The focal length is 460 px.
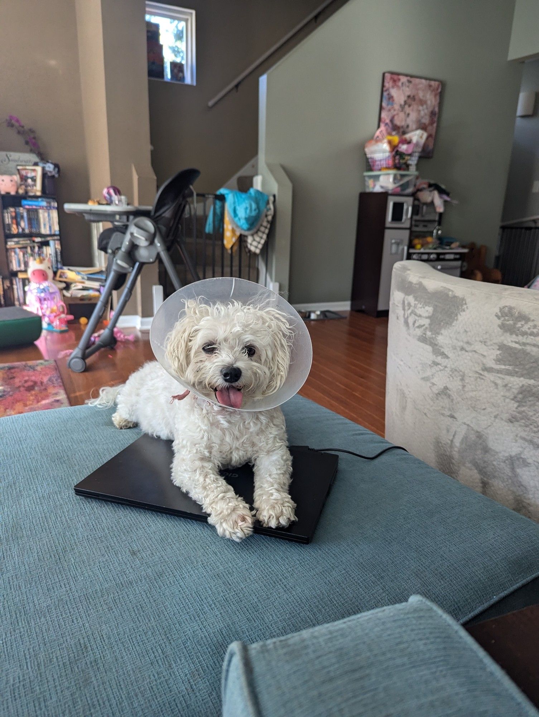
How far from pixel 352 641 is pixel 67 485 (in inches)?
30.4

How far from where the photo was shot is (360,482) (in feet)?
3.49

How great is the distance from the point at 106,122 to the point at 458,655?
4.28 m

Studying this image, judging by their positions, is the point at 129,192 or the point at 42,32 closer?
the point at 129,192

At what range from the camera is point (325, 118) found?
4.68 m

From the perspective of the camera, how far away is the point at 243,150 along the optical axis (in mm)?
5949

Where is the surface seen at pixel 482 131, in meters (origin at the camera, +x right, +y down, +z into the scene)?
(2.56, -2.72, 5.49)

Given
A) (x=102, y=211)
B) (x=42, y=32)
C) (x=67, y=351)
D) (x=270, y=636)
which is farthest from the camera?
(x=42, y=32)

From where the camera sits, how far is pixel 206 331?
0.96 metres

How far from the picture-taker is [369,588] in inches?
30.1

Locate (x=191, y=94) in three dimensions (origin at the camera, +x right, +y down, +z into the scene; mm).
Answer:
(-934, -3170, 5500)

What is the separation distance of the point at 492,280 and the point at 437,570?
546 centimetres

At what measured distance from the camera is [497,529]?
0.92 metres

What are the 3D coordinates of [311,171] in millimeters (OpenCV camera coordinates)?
(441, -1944, 4773)

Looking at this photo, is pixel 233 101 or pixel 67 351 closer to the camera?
pixel 67 351

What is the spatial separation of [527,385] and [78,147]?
547 centimetres

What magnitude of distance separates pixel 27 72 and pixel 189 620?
19.2ft

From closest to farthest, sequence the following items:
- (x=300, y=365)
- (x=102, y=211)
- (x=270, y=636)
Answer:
1. (x=270, y=636)
2. (x=300, y=365)
3. (x=102, y=211)

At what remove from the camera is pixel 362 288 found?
512cm

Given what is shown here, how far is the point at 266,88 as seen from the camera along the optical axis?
4348 millimetres

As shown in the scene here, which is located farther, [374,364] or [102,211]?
[374,364]

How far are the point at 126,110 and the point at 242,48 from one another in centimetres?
270

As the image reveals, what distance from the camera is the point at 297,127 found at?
4.59 meters
